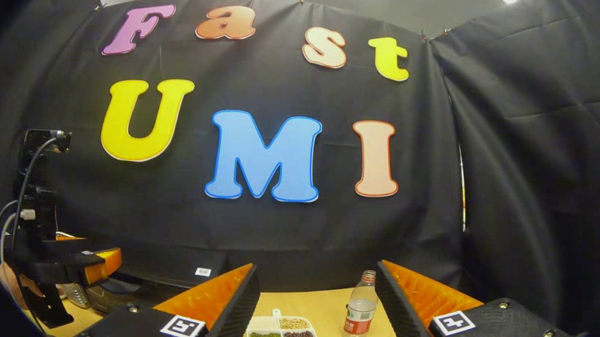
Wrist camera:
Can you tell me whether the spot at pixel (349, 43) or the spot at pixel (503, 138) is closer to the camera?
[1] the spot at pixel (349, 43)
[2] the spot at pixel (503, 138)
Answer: 2
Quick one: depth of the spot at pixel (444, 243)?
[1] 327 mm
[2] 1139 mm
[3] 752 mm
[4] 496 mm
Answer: 3
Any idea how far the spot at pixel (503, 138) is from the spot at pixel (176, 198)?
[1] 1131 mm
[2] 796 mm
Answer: 1
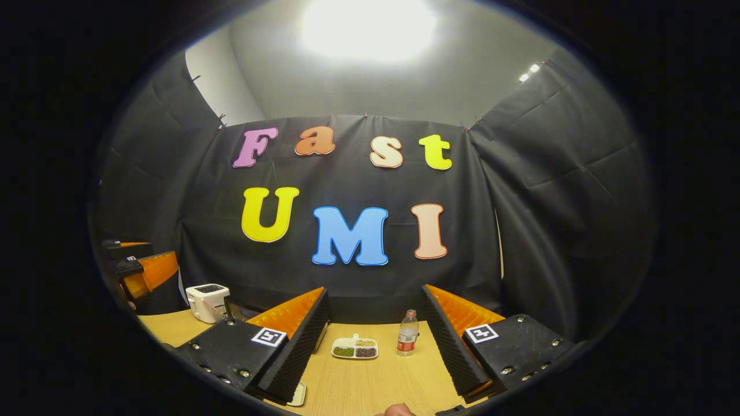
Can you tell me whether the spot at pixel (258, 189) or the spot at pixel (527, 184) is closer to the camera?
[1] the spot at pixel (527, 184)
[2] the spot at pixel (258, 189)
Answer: 1
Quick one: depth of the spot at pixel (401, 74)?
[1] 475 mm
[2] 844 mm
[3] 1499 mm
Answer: 3
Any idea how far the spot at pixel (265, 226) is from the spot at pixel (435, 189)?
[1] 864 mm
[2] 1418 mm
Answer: 1
